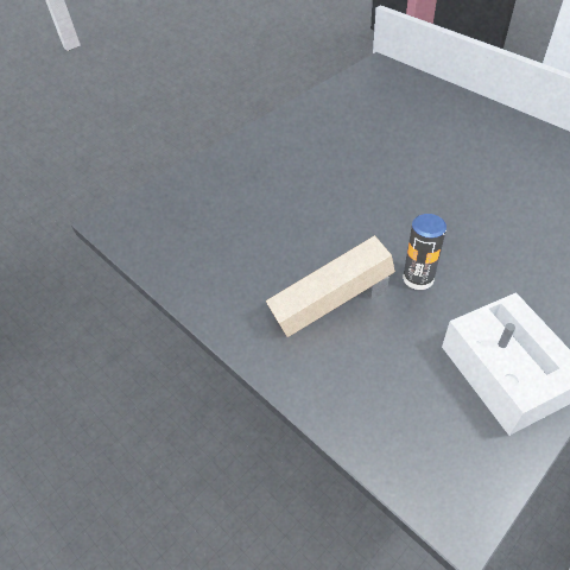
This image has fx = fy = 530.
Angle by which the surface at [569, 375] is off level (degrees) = 0
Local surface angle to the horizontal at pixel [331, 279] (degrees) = 14
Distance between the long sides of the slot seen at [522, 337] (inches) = 1
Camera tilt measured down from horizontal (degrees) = 50
